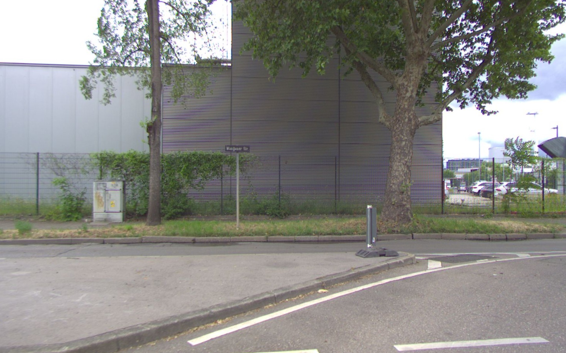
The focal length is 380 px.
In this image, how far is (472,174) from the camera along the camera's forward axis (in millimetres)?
17592

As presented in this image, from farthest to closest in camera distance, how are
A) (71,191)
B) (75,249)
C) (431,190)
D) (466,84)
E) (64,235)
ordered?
1. (431,190)
2. (71,191)
3. (466,84)
4. (64,235)
5. (75,249)

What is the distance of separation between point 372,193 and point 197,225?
1068 cm

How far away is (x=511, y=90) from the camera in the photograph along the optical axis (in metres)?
18.1

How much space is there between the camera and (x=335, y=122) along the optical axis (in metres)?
19.9

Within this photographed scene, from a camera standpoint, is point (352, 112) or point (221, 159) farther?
point (352, 112)

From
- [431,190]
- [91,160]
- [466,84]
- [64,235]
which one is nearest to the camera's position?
[64,235]

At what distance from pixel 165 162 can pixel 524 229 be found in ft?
44.2

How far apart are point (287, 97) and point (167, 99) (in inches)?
237

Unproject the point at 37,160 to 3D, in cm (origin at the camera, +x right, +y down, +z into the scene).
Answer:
(-1002, -63, 1557)

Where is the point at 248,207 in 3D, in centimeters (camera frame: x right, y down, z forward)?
(-151, 131, 1675)

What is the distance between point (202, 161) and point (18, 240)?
7.03 m

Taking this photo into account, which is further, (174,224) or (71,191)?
(71,191)

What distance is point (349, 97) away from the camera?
2001 cm

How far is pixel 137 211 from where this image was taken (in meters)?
15.3

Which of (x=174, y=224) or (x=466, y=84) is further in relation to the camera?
(x=466, y=84)

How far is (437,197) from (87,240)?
16.7 m

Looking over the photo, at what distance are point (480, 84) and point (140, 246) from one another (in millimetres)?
14303

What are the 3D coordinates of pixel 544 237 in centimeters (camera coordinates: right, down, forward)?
(848, 190, 1252)

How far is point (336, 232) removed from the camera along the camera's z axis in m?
12.3

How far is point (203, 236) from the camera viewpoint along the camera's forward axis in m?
11.7

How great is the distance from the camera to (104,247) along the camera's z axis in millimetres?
9823

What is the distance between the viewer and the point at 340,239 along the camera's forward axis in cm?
1203
